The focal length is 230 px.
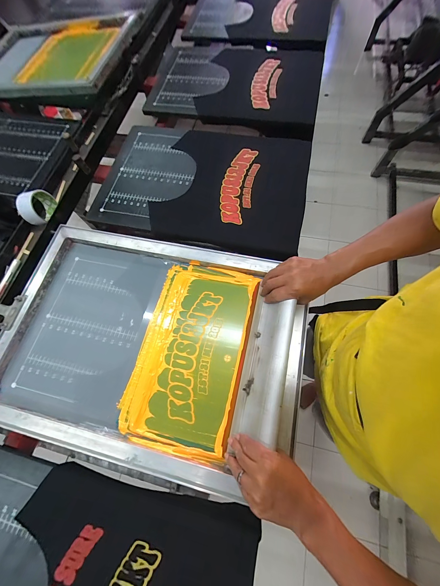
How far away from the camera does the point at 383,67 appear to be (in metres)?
1.293

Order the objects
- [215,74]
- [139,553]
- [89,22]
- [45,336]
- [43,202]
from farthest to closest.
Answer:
1. [89,22]
2. [215,74]
3. [43,202]
4. [45,336]
5. [139,553]

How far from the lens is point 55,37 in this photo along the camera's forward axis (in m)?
0.967

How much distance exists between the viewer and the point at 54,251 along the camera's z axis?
581 millimetres

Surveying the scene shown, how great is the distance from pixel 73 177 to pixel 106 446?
0.716m

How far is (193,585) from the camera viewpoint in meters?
0.392

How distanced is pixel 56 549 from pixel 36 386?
0.284 m

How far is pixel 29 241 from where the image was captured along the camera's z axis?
0.611 metres

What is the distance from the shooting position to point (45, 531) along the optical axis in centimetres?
39.9

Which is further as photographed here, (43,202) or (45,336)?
(43,202)

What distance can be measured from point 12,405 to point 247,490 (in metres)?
0.503

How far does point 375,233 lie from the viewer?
1.277 feet

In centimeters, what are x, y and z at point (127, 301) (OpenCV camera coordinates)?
(-22.2, 2.0, 54.6)

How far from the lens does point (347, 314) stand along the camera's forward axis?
1.597 ft

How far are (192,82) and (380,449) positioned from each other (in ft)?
3.826

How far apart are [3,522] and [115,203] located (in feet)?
2.361

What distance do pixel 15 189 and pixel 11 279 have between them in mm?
307

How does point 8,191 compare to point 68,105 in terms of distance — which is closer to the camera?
point 8,191

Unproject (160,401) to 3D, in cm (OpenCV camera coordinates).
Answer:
(-12.2, 22.2, 46.5)

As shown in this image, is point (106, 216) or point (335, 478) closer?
point (106, 216)

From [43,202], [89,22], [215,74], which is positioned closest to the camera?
[43,202]

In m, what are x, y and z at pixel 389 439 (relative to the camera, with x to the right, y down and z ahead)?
(0.198, 0.172, 0.265)

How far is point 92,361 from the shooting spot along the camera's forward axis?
49.9cm
